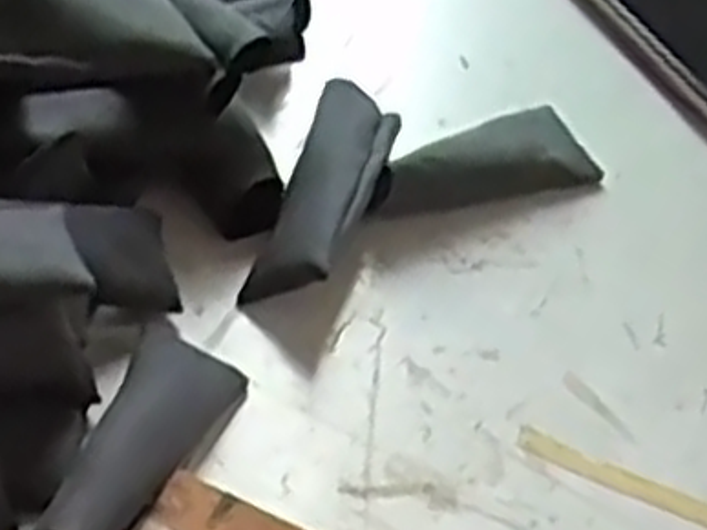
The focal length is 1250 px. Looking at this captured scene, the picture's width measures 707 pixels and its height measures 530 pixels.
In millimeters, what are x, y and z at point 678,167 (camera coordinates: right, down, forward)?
(140, -42, 553)

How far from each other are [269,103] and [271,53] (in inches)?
3.30

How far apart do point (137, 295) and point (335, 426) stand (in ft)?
0.28

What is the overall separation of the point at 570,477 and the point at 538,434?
0.02m

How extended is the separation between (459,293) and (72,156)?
15.8 centimetres

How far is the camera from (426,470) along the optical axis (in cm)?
43.6

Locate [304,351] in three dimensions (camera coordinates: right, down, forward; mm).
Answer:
(-19, 32, 466)

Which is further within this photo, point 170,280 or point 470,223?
point 470,223

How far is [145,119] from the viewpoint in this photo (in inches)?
18.98

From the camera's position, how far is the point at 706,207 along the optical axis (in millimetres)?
541

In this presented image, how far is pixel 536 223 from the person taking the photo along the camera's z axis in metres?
0.52

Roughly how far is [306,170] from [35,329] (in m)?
0.14

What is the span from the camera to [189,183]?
0.49 meters

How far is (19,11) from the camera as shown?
436mm

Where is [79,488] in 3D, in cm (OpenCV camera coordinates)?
(-8.6, 7.0, 38.5)

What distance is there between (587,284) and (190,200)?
16.0 cm

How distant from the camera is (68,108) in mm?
482

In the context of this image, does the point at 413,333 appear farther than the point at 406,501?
Yes

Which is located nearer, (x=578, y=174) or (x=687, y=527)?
(x=687, y=527)

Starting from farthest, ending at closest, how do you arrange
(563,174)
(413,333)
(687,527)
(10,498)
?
(563,174)
(413,333)
(687,527)
(10,498)

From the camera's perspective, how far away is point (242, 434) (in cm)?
43.8

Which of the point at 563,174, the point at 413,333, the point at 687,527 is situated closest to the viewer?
the point at 687,527

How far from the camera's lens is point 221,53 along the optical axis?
464 mm
